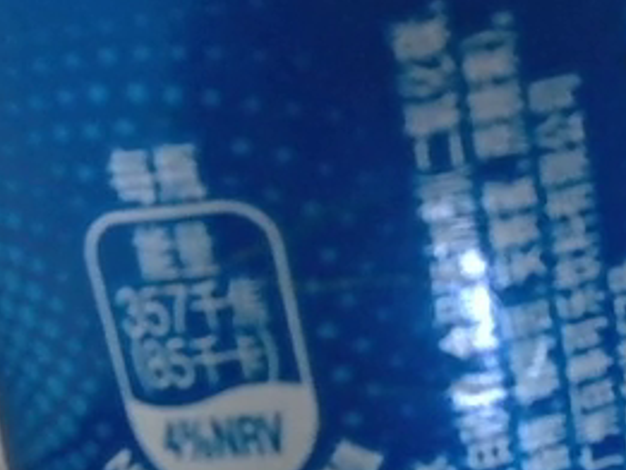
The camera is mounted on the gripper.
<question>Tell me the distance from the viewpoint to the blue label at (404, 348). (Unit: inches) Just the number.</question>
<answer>1.9</answer>
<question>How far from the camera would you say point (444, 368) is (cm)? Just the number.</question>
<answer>4.9</answer>
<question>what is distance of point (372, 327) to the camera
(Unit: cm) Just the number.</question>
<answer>4.8</answer>
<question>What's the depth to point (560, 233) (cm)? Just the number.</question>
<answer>4.8</answer>
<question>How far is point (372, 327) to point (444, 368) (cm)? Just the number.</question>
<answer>0.4</answer>
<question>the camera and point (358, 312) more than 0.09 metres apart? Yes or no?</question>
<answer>no</answer>
